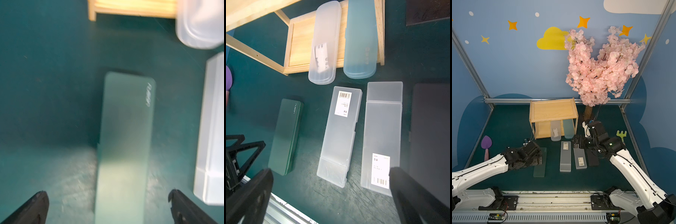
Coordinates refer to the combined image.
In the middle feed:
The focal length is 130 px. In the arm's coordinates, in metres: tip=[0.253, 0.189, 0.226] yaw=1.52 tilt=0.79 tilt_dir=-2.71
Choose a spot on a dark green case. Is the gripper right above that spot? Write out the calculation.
Dark green case: pixel (286, 136)
Where the gripper would land: (366, 152)
Gap right in the picture ~ -0.225 m
Gap up in the picture ~ 0.032 m
Picture right, in the arm's axes = (cos(yaw), sin(yaw)) = (cos(1.52), sin(1.52)) = (0.051, 0.999)
Picture up, in the arm's axes = (-sin(yaw), cos(yaw)) = (-0.999, 0.051)
Move = gap right * picture right + gap up * picture up = -0.225 * (0.051, 0.999) + 0.032 * (-0.999, 0.051) = (-0.043, -0.223) m
New position = tip + move = (0.253, 0.189) + (-0.043, -0.223) = (0.210, -0.034) m
Length of the move = sqrt((-0.043)**2 + (-0.223)**2) = 0.227 m
Lined up (within 0.02 m)? 0.227 >= 0.02, so no
